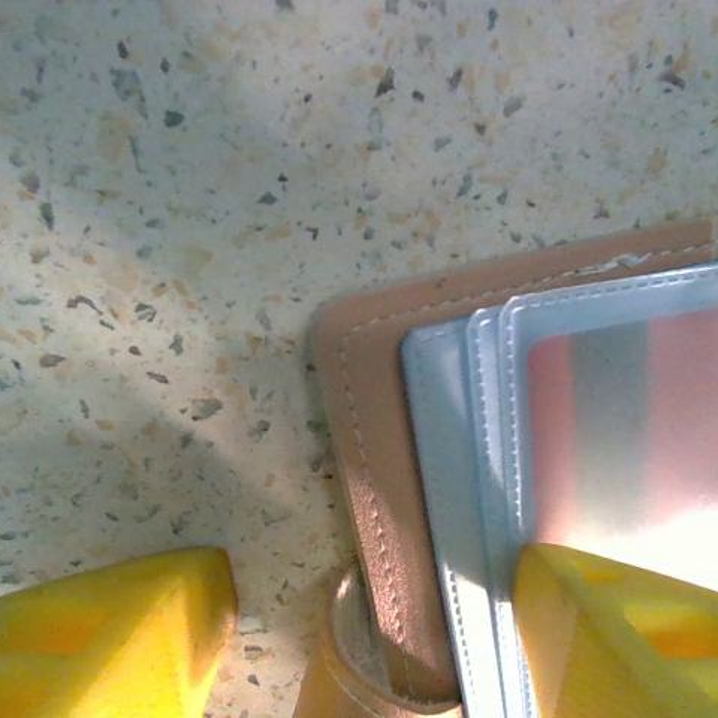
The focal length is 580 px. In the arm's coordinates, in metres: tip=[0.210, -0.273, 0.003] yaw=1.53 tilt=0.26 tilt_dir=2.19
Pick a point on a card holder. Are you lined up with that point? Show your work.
Card holder: at (368, 434)
Where the gripper would land: (368, 572)
Gap right in the picture ≈ 0.000 m
Gap up in the picture ≈ 0.025 m
Picture right, in the arm's axes = (cos(yaw), sin(yaw)) = (cos(1.53), sin(1.53)) = (0.041, 0.999)
Picture up, in the arm's axes = (-sin(yaw), cos(yaw)) = (-0.999, 0.041)
Move = gap right × picture right + gap up × picture up = 0.000 × (0.041, 0.999) + 0.025 × (-0.999, 0.041) = (-0.025, 0.001) m
Goal = tip + move = (0.210, -0.273) + (-0.025, 0.001) = (0.185, -0.272) m
Distance to move = √((-0.025)² + 0.001²) = 0.025 m
Lined up (within 0.02 m)? 0.025 ≥ 0.02, so no
